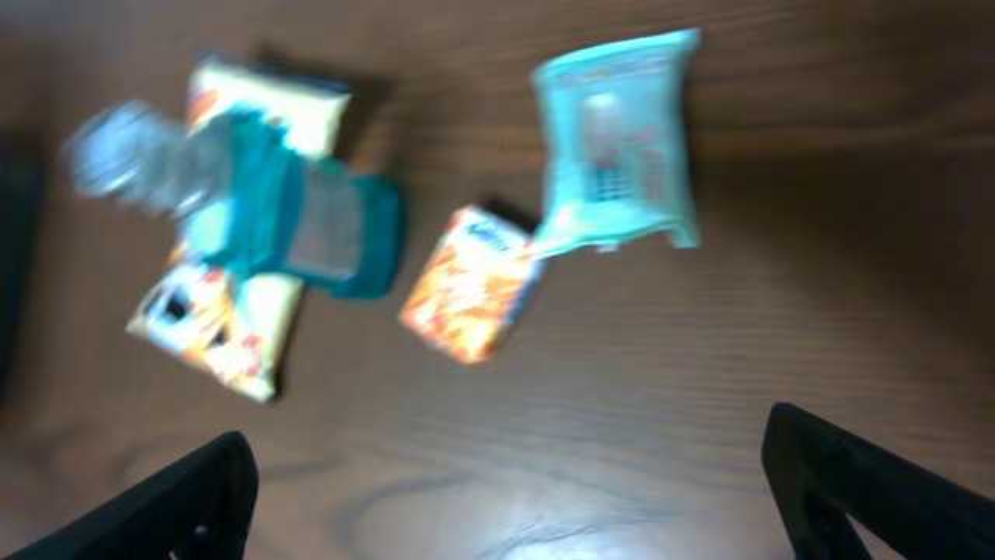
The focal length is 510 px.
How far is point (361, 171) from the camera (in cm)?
34.4
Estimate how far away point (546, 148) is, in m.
0.302
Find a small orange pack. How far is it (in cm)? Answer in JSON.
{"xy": [482, 273], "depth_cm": 27.5}
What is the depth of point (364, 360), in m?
0.322
